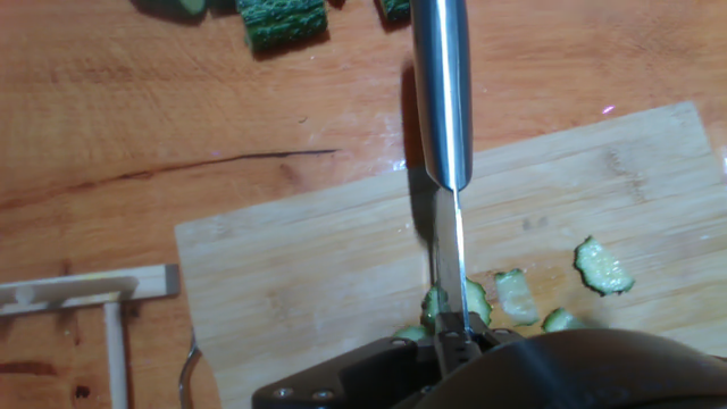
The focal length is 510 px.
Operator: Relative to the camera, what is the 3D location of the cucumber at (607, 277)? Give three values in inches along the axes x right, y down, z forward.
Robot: 5.4, 1.6, 11.8
